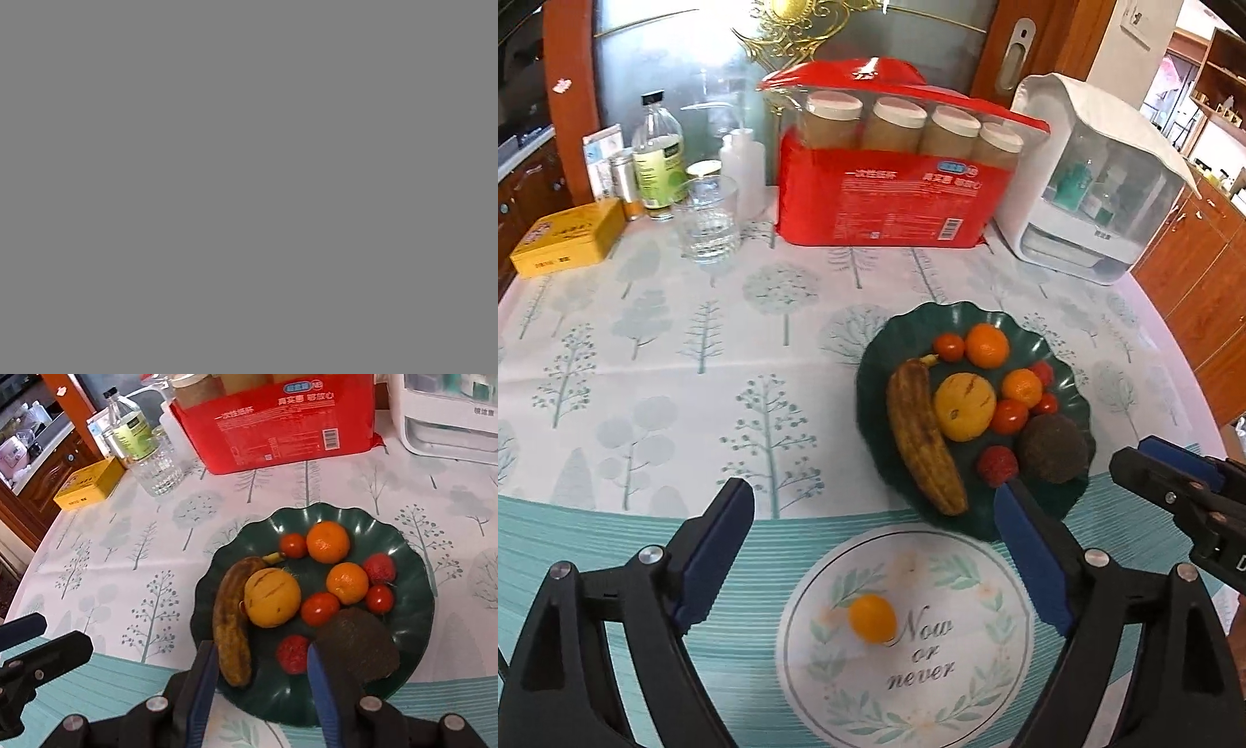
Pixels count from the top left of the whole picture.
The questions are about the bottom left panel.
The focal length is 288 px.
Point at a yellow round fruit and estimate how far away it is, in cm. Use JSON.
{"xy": [272, 597], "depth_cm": 24.5}
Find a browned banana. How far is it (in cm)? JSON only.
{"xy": [231, 622], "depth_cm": 26.0}
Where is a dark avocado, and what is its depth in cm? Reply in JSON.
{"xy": [361, 640], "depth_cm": 20.3}
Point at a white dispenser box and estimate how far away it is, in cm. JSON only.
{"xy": [474, 386], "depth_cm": 23.9}
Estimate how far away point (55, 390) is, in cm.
46.9
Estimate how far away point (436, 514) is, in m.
0.31
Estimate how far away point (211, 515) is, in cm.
40.9
